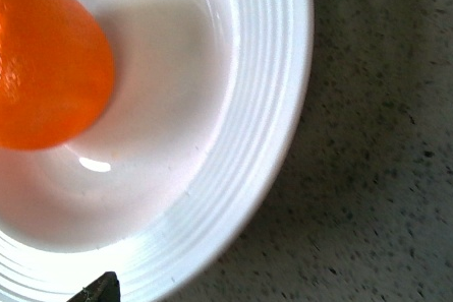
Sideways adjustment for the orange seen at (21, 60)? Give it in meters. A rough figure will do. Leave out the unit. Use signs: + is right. -0.09
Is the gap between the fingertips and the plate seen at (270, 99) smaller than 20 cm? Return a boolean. true
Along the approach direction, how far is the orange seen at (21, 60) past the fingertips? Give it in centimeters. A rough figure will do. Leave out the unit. 8
